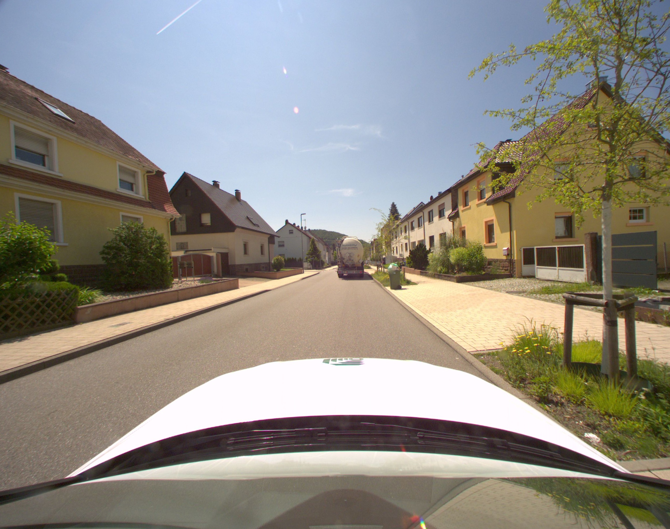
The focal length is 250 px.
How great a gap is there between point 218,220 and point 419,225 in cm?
2354

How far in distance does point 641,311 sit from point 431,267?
17099 millimetres

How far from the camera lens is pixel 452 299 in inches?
354

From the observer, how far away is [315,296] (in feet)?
36.8

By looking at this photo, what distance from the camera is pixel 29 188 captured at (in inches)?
337

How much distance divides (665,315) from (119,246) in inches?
619

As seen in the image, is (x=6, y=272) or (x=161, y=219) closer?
(x=6, y=272)

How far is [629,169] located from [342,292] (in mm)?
10870

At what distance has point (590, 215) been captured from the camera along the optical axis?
13.1 m

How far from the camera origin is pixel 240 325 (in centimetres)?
640

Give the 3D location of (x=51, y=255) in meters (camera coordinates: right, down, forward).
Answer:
(-6.99, -0.18, 6.07)

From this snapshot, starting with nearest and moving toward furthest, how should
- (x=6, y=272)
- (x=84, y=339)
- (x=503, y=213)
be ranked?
(x=84, y=339) → (x=6, y=272) → (x=503, y=213)

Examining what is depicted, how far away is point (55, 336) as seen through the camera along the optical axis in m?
5.15

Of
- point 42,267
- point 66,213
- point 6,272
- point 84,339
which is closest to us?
point 84,339

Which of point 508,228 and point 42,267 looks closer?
point 42,267

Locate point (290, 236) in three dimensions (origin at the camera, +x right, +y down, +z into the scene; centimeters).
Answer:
(-1122, -599, 5744)

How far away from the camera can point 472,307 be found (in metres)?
7.41

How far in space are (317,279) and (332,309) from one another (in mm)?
15325

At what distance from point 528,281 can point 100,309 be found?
1589cm

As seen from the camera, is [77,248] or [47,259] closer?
[47,259]

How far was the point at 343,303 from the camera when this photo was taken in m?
9.26

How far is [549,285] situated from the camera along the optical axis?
946 cm

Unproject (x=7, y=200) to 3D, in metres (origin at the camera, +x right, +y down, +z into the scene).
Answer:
(-10.86, -2.03, 8.19)
